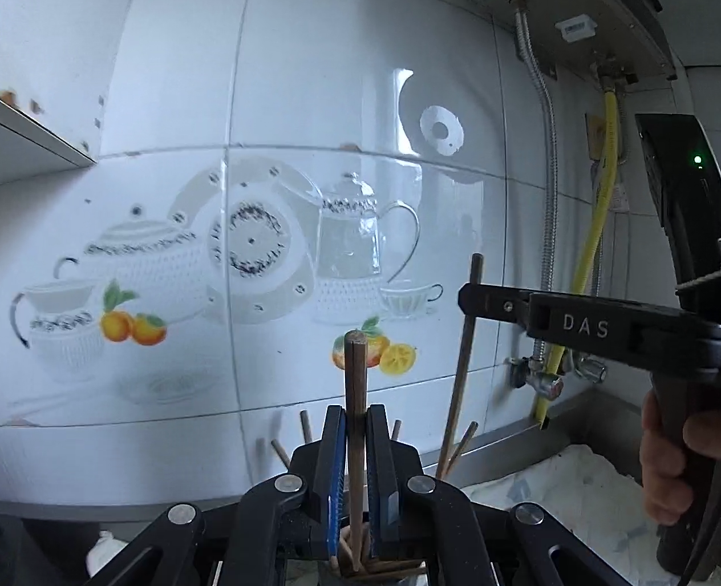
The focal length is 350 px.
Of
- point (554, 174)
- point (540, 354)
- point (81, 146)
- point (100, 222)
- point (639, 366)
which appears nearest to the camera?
point (639, 366)

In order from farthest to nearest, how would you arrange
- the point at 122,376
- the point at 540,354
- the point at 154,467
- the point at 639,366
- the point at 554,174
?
the point at 540,354 > the point at 554,174 > the point at 154,467 > the point at 122,376 > the point at 639,366

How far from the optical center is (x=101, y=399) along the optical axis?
261mm

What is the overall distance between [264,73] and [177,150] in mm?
109

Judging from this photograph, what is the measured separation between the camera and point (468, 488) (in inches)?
16.92

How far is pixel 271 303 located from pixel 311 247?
0.212ft

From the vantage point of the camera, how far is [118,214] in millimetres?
249

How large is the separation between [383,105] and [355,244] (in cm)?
15.4

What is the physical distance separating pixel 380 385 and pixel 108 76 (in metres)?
0.434

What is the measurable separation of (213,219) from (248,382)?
0.516 ft

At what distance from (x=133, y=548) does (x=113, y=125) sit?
32.7 centimetres

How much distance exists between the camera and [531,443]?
0.489m

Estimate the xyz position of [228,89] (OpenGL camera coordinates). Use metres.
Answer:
(-0.120, 0.190, -0.268)

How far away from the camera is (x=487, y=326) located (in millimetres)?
438

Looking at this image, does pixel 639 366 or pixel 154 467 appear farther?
pixel 154 467

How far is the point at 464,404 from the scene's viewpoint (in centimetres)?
44.6

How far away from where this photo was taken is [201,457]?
0.311 metres

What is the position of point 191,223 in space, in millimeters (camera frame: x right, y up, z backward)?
(-147, 63, -279)

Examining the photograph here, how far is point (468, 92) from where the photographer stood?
0.372 metres

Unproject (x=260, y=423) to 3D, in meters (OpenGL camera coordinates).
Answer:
(-0.104, -0.133, -0.334)

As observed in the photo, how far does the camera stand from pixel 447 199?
381 millimetres

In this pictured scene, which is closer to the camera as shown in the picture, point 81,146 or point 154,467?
point 81,146

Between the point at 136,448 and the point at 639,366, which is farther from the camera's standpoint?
the point at 136,448
